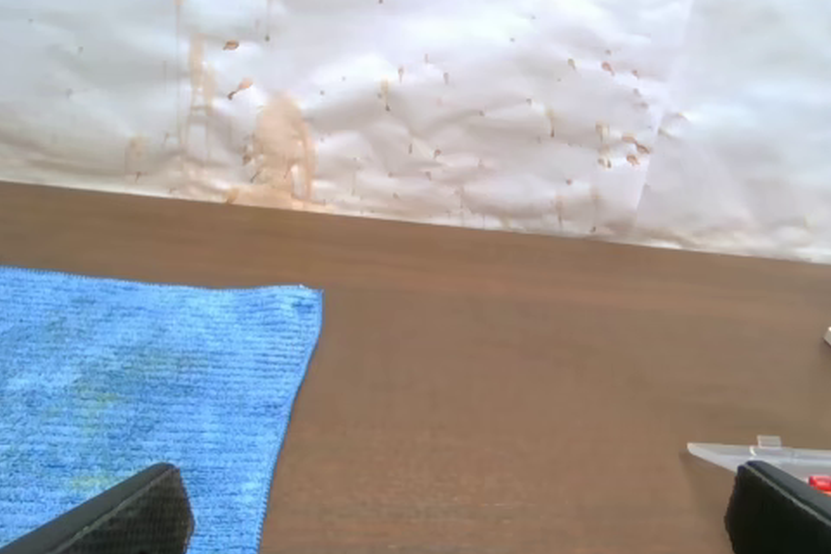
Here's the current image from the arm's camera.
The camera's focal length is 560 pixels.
Operator: what's the side-to-side gap from the fingers to the cloth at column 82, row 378
Robot: I'd say 235 mm left.
Operator: How far should the end effector advance along its axis to be level with the cloth?
Robot: 194 mm along the approach axis.
